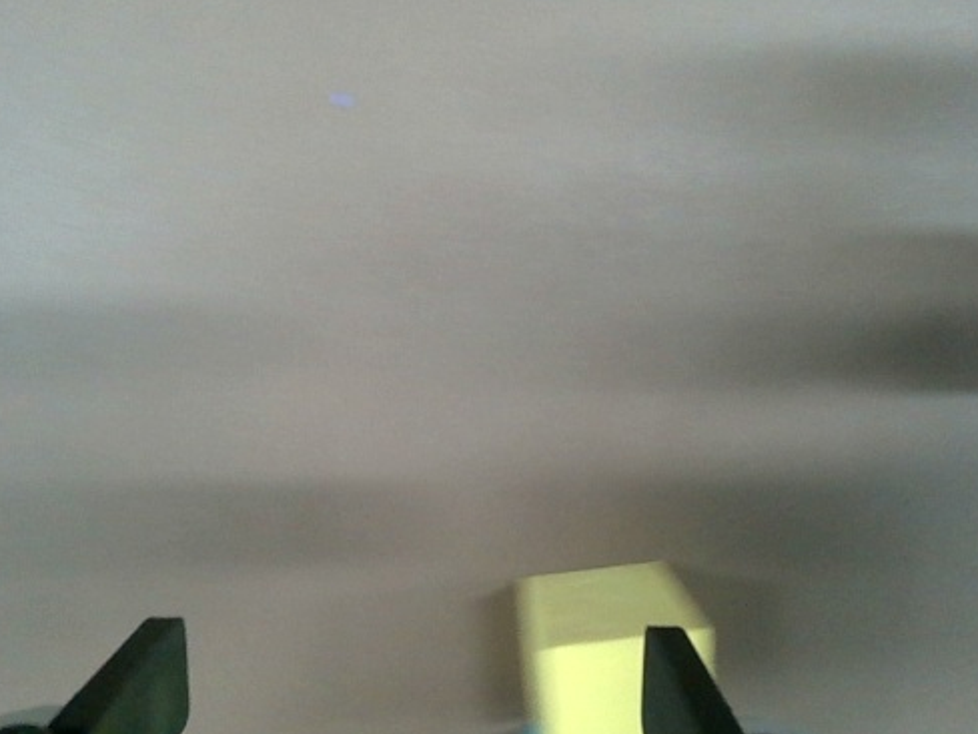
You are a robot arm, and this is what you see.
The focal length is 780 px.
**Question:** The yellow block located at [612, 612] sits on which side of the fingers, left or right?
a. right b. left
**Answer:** a.

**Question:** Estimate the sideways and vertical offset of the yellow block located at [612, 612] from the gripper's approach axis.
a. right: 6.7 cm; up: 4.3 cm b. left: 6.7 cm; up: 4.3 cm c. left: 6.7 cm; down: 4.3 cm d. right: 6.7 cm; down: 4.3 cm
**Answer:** d.

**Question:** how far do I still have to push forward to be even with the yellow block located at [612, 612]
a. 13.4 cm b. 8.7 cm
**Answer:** a.

